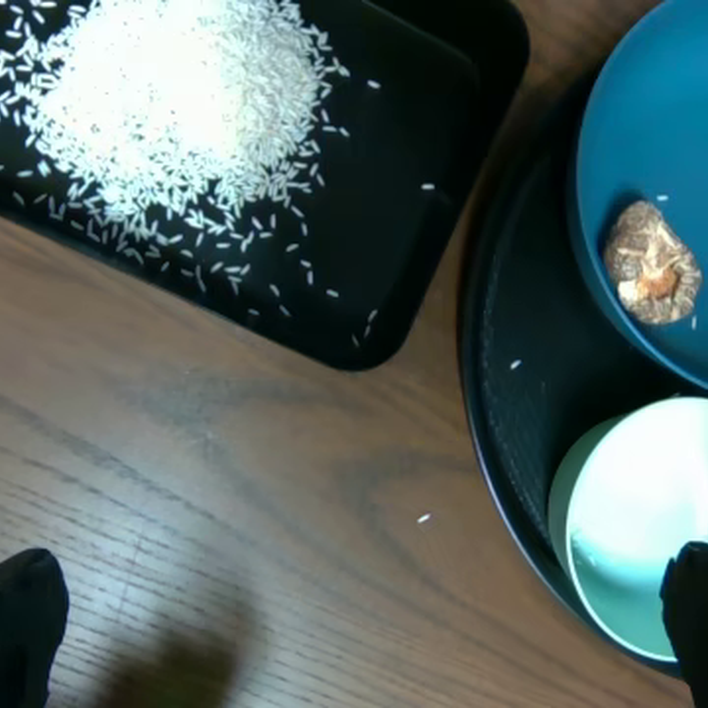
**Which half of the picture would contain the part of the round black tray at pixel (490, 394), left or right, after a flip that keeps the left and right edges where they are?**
right

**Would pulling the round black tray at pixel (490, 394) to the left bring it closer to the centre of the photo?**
yes

